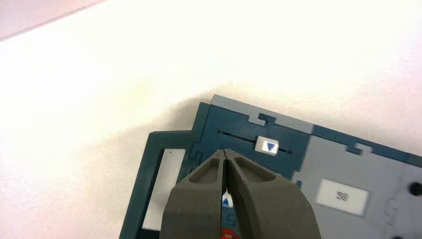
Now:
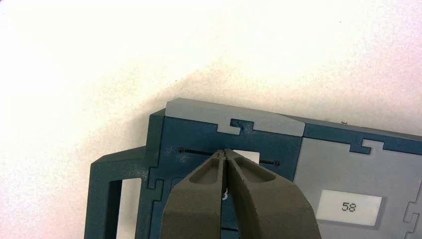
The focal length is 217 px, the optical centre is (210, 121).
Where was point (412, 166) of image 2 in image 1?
[392, 169]
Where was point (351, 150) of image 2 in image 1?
[346, 150]
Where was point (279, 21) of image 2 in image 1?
[296, 51]
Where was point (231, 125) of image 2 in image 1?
[258, 118]
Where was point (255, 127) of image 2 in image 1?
[276, 122]
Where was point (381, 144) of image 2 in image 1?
[370, 148]
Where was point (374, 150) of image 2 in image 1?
[364, 152]
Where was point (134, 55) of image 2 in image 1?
[179, 62]
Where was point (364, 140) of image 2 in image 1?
[357, 143]
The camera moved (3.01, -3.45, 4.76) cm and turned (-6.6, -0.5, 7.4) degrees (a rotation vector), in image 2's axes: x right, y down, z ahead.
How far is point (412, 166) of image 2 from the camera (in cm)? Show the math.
In image 1: (392, 169)
Lens distortion: small
Without the rotation = (392, 169) rotated by (6.6, 0.5, -7.4) degrees = (396, 120)
Shift in y = 120 − 166 = -46 px
Pixels from centre = 120 − 121 = -1 px
Depth = (focal length × move down − pixels from centre × move ahead) ÷ shift = (217 × (-3.45) − (-1) × 4.76) ÷ (-46) = (-748.65 − (-4.76)) ÷ (-46) = -743.89 ÷ (-46) = 16.2 cm
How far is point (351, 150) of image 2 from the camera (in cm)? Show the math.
In image 1: (346, 150)
Lens distortion: small
Without the rotation = (346, 150) rotated by (6.6, 0.5, -7.4) degrees = (349, 107)
Shift in y = 107 − 150 = -43 px
Pixels from centre = 107 − 121 = -14 px
Depth = (focal length × move down − pixels from centre × move ahead) ÷ shift = (217 × (-3.45) − (-14) × 4.76) ÷ (-43) = (-748.65 − (-66.64)) ÷ (-43) = -682.01 ÷ (-43) = 15.9 cm
